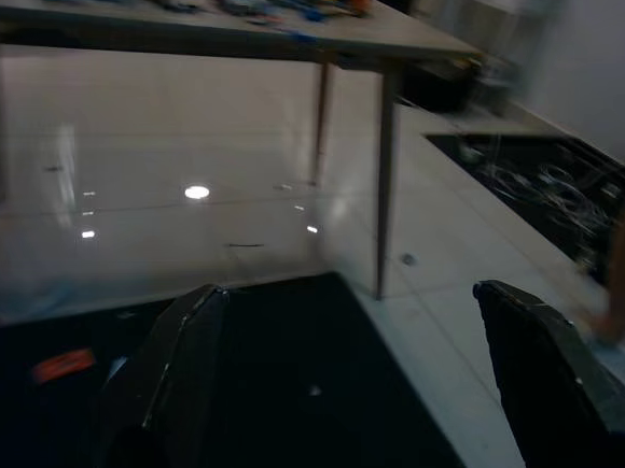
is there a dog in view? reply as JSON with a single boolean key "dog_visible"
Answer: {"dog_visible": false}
I'd like the distance from the camera to pixel (444,340). Tell me briefly.
Answer: Roughly 1183 millimetres from the viewpoint.
In this picture, how far from the camera is the spot at (64,365)? Tell me briefly.
Answer: Maybe 965 millimetres.
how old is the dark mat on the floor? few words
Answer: Can't tell from the photo.
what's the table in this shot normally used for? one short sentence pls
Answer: It's for putting things on and working at.
